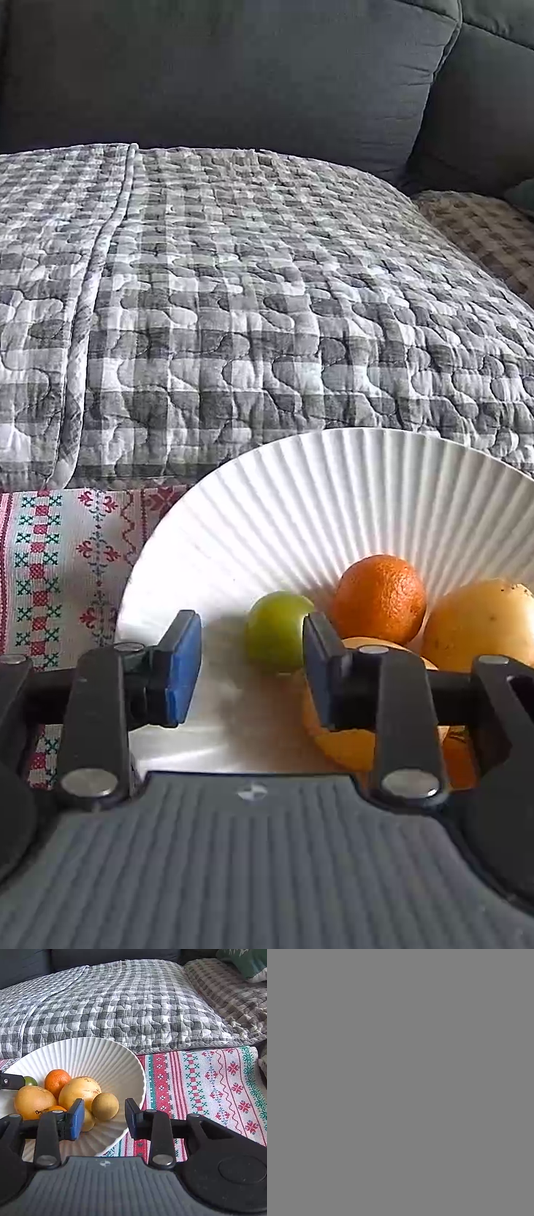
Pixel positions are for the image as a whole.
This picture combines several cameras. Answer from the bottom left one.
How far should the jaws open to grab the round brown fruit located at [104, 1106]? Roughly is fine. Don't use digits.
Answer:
Twenty-nine millimetres
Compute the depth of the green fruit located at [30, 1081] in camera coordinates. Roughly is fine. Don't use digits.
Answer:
Two hundred twenty-eight millimetres
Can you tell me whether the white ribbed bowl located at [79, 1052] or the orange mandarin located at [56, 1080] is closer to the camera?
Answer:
The orange mandarin
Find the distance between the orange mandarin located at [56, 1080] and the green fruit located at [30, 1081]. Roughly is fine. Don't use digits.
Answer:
Thirty-three millimetres
